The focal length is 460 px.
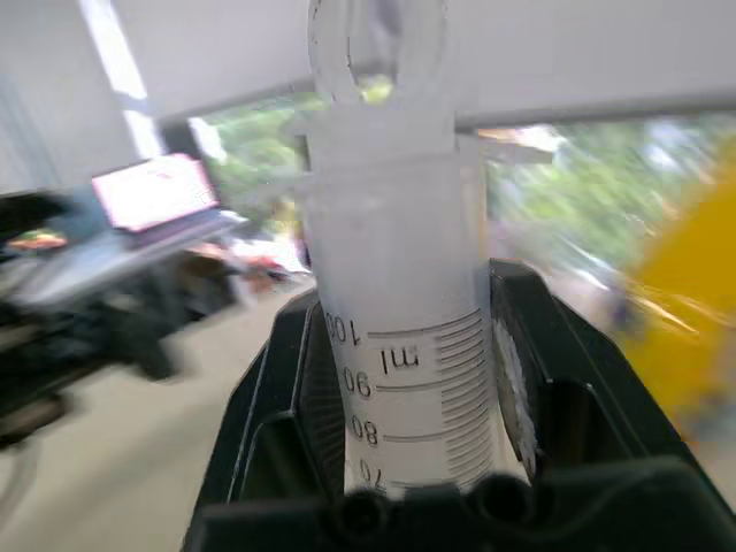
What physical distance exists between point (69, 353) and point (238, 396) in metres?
0.178

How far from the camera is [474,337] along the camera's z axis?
8.4 centimetres

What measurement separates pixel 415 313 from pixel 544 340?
2.1 cm

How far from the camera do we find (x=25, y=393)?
190 mm

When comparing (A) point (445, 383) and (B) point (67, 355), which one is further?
(B) point (67, 355)

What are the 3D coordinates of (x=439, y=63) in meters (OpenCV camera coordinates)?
(0.013, -0.035, 0.075)

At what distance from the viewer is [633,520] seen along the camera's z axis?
0.169 ft

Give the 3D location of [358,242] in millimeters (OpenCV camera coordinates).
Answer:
(-1, -6, 76)

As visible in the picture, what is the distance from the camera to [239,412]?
66 mm

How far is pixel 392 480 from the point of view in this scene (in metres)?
0.087

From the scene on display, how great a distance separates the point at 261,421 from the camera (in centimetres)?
6.2

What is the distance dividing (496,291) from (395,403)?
0.091ft

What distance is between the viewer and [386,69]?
0.075m

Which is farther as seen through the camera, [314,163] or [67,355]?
[67,355]

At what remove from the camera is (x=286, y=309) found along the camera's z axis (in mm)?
91

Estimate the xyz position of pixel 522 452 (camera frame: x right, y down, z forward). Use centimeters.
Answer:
(2.6, 2.9, 7.3)

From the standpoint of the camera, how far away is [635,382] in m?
0.063

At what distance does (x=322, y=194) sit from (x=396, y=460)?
51 millimetres

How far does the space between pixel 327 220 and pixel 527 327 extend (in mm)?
37
